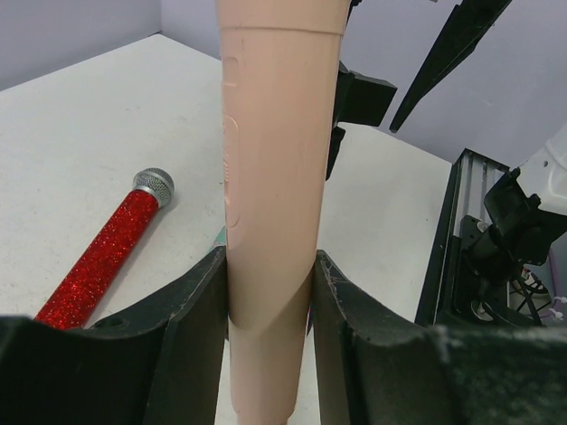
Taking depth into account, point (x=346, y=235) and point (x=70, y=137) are 42.6 cm apart.
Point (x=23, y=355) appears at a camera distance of 3.5 cm.
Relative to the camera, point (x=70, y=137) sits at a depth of 51.6 cm.
